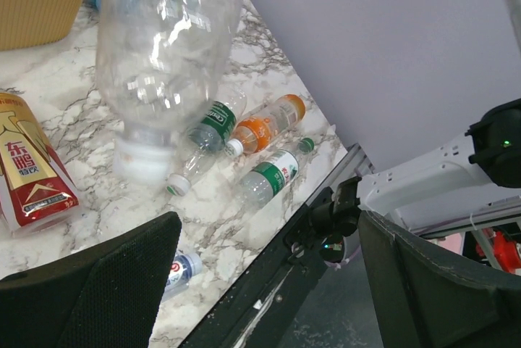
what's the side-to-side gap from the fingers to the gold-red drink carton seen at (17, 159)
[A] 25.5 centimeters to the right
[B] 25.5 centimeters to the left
[B] 25.5 centimeters to the left
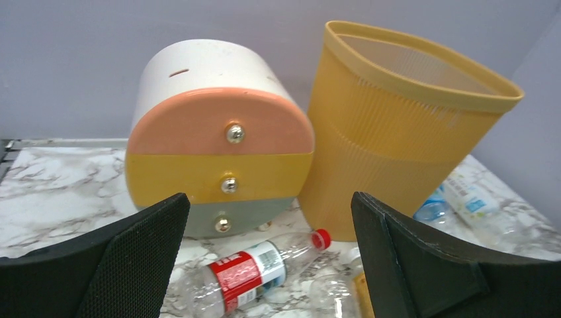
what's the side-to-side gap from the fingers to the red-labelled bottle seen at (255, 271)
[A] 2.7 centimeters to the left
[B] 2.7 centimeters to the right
[A] 2.7 centimeters to the left
